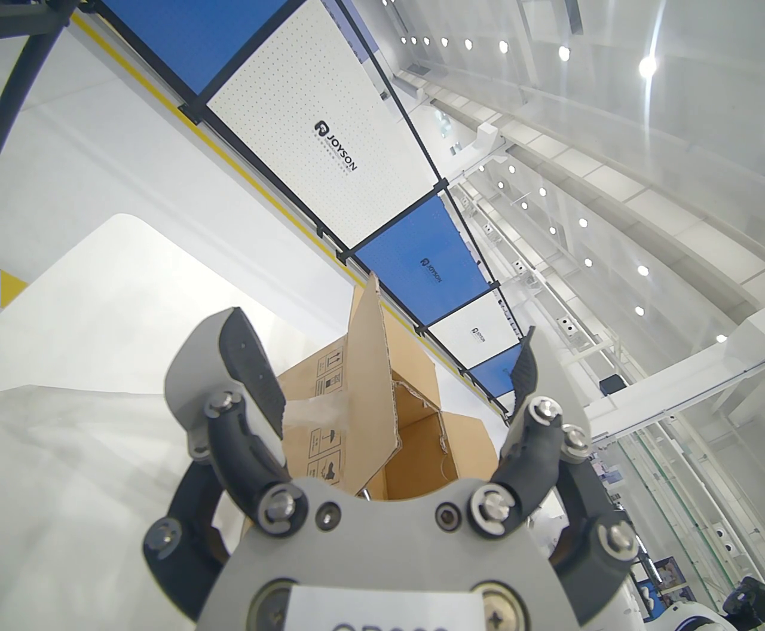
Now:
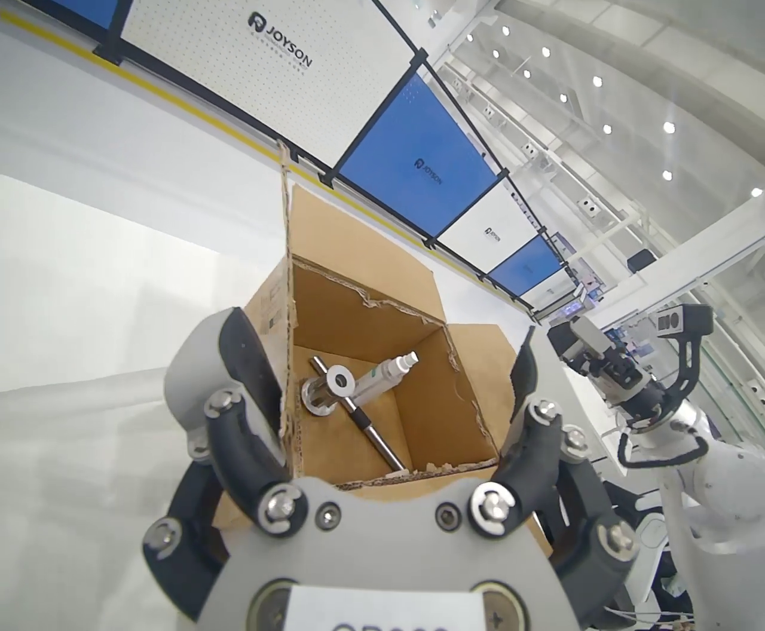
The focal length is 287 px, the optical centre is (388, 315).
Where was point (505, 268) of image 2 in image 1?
[485, 368]
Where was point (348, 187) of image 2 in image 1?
[358, 267]
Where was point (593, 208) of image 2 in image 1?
[570, 327]
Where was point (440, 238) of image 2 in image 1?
[430, 328]
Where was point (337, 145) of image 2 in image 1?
[359, 233]
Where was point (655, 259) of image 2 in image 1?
[625, 385]
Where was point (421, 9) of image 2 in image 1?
[446, 138]
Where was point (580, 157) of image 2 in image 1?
[562, 281]
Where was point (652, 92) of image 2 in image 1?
[631, 238]
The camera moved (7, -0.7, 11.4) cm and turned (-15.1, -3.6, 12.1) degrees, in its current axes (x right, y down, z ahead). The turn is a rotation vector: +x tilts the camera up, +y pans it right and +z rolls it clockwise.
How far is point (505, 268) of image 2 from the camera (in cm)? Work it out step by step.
Match in image 1: (485, 368)
Lens distortion: small
With the camera's turn undone = (485, 368) rotated by (15.1, 3.6, -12.1) degrees = (506, 269)
Shift in x = 506 - 505 = 1 px, too small to triangulate
Depth by eye ≈ 422.0 cm
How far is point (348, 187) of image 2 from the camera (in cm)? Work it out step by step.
Match in image 1: (358, 267)
Lens distortion: small
With the camera's turn undone = (358, 267) rotated by (15.1, 3.6, -12.1) degrees = (356, 191)
Shift in x = 356 - 348 = 8 px, too small to triangulate
Depth by eye ≈ 251.6 cm
